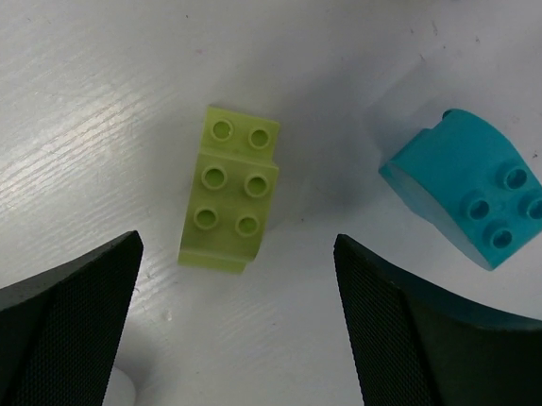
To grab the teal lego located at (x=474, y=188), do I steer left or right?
Hmm, right.
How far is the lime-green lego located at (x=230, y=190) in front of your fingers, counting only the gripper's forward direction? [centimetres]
Looks like 0.7 centimetres.
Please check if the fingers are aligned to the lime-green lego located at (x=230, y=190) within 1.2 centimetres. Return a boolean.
False
